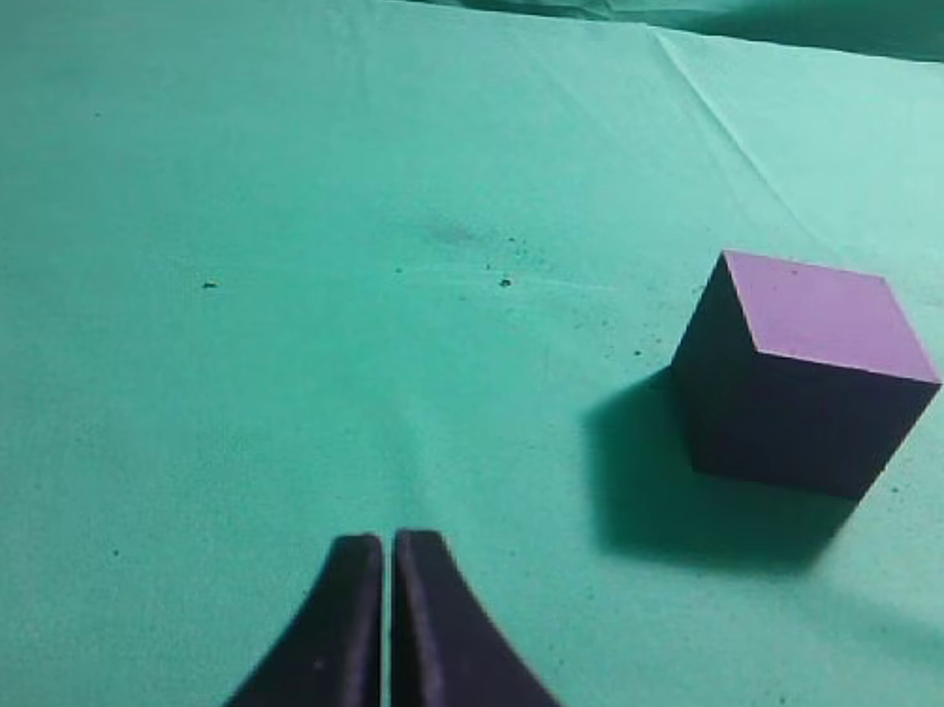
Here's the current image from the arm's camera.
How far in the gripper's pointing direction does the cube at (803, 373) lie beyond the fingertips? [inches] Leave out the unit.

7.3

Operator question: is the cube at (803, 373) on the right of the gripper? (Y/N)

Y

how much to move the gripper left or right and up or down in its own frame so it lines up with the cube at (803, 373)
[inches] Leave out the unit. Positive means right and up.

5.4, -1.6

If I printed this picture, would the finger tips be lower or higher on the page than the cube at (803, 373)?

lower

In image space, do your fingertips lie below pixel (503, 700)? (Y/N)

N

